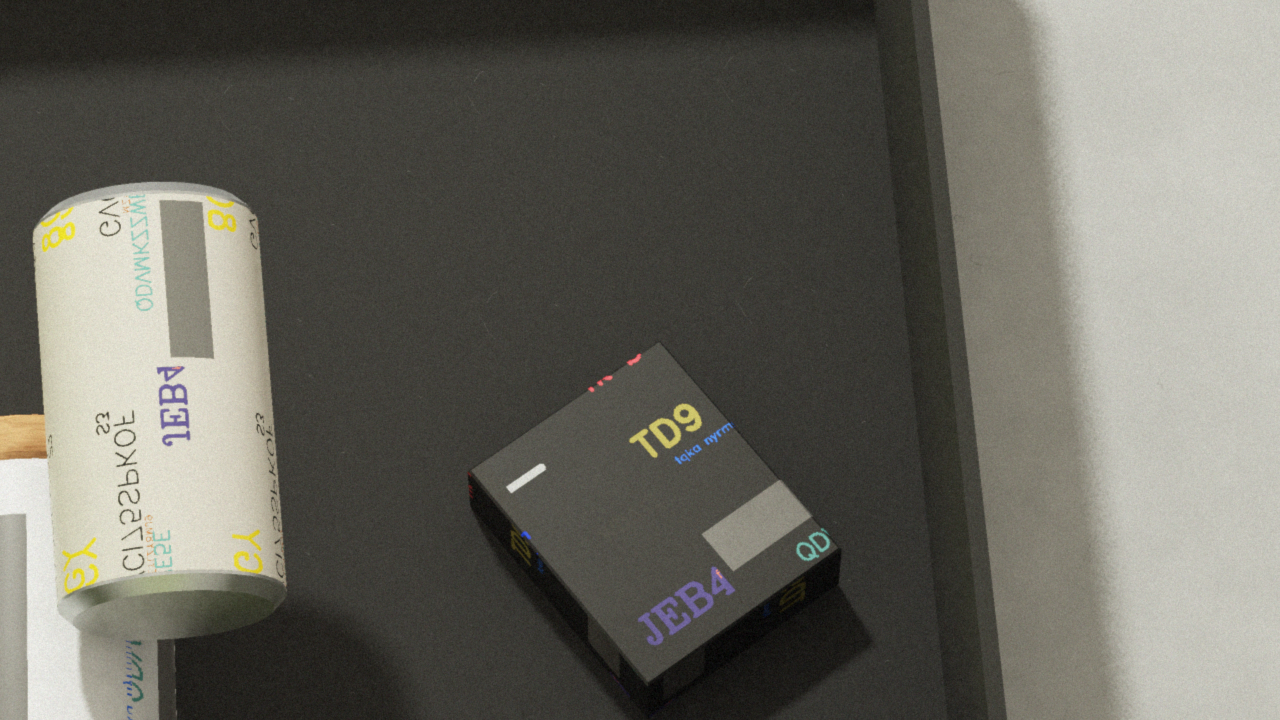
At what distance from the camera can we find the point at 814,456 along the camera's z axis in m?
1.51

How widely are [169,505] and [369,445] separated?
170 millimetres

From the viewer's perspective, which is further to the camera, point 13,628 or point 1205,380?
point 1205,380

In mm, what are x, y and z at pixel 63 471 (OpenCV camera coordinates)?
(-165, 32, 1367)

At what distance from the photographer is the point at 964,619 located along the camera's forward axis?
1.40 m

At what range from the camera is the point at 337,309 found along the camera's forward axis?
1536 mm

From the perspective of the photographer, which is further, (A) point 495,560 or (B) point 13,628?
(A) point 495,560

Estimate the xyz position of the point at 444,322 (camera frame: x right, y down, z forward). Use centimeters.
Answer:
(-6.3, -1.2, 153.3)

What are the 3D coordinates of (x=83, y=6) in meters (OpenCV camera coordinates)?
(-0.185, -0.118, 1.588)

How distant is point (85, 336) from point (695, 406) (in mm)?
214

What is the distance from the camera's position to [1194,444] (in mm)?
1517

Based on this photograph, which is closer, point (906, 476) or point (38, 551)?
point (38, 551)

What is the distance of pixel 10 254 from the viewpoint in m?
1.54

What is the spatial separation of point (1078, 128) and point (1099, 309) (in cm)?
6.7

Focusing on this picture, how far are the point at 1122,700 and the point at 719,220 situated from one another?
20.8 centimetres

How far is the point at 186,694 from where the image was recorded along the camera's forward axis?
58.02 inches

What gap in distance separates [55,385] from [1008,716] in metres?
0.32

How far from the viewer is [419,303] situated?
5.041 ft

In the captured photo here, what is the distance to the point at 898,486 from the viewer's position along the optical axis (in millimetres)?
1507

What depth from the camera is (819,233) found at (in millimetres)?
1549

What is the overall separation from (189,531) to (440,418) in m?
0.18
